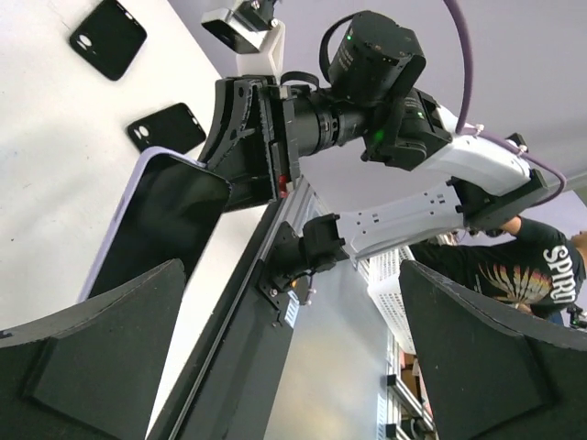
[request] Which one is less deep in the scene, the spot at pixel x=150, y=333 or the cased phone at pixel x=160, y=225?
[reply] Should be the spot at pixel x=150, y=333.
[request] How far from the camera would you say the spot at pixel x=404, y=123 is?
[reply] Approximately 34.5 cm.
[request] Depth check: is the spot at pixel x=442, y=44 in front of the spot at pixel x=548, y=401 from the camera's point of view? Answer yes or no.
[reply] no
